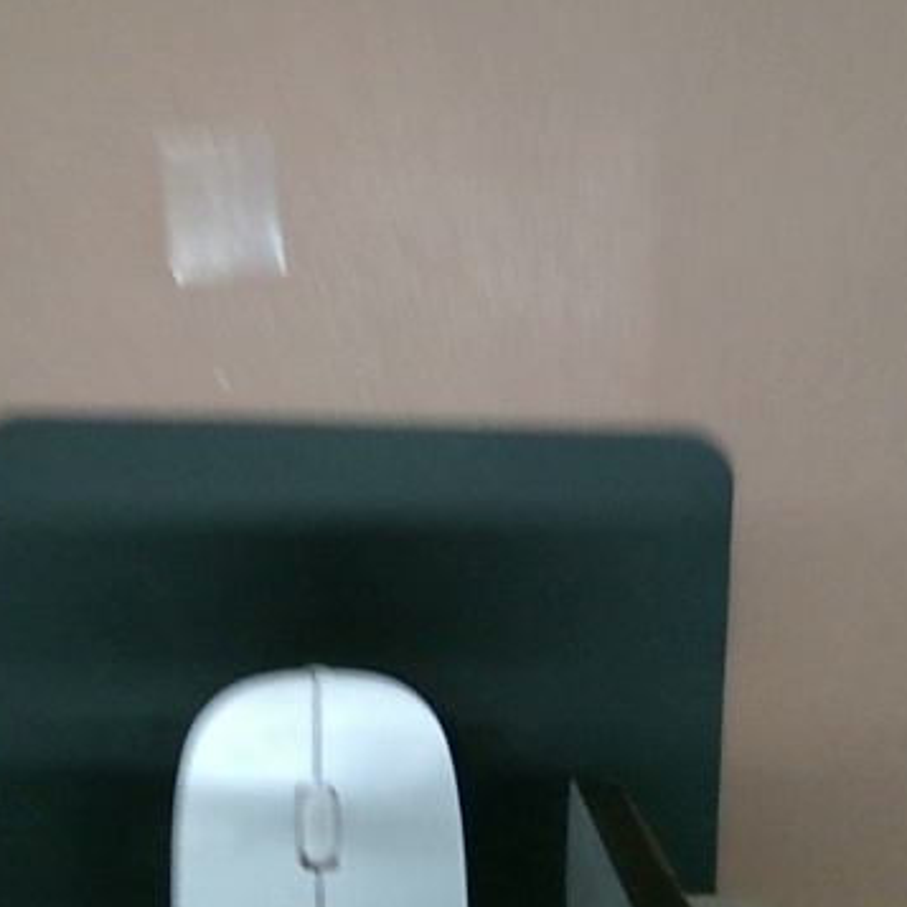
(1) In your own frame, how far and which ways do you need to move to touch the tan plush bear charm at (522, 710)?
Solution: I'd need a view that shows the tan plush bear charm, and this one doesn't.
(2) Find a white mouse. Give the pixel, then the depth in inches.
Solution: (316, 849), 7.4 in
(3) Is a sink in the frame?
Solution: No
